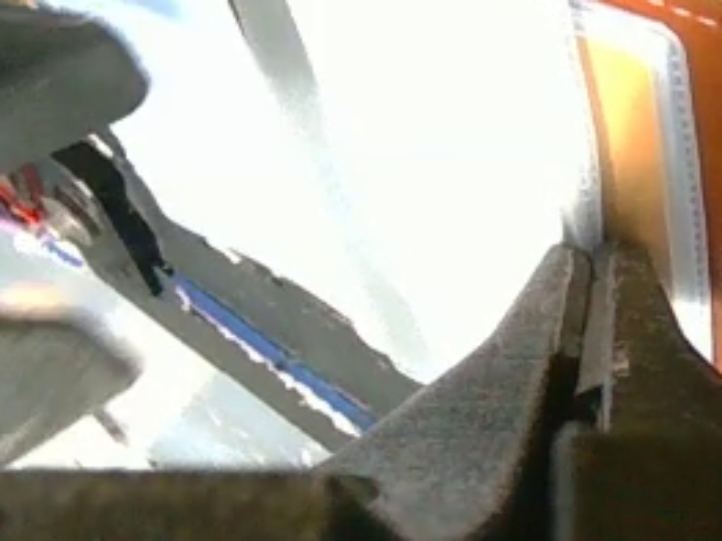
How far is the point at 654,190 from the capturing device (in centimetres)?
13.2

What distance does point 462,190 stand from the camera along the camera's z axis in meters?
0.17

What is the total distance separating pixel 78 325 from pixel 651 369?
0.07m

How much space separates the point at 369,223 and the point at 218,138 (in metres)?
0.04

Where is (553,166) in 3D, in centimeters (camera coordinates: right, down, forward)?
(2.3, -1.2, 14.3)

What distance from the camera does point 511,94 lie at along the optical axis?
0.455 feet

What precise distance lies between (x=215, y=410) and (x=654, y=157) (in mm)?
382

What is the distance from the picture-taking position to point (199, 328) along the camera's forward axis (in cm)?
39.1

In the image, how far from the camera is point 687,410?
87 mm

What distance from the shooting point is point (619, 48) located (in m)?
0.12

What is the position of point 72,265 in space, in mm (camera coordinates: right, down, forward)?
(-98, -4, 462)

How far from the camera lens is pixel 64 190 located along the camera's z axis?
37.6 centimetres

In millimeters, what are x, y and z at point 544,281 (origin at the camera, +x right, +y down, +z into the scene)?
(19, 1, 126)

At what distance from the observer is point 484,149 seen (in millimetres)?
153

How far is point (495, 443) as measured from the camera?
0.08m
